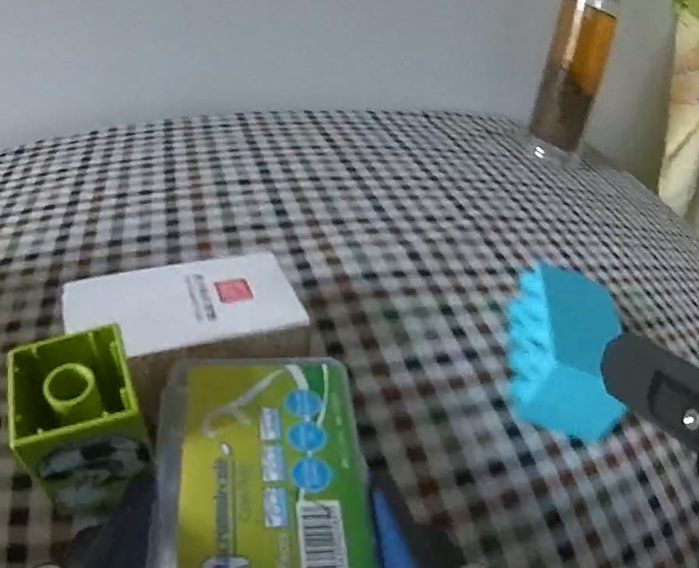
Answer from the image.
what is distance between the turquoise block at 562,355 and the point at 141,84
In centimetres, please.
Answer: Straight line: 32.6 cm.
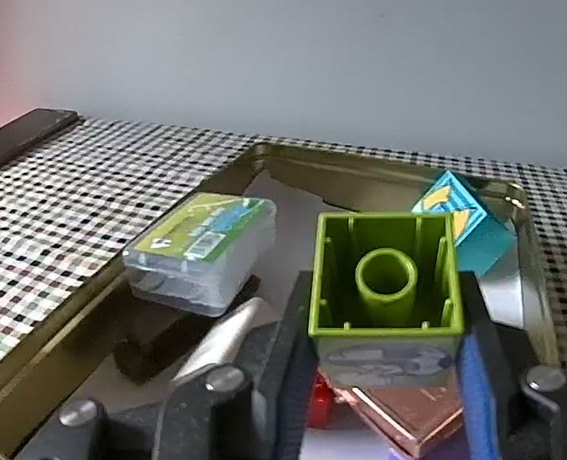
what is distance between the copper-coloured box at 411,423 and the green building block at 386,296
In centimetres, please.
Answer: Straight line: 7.5 cm.
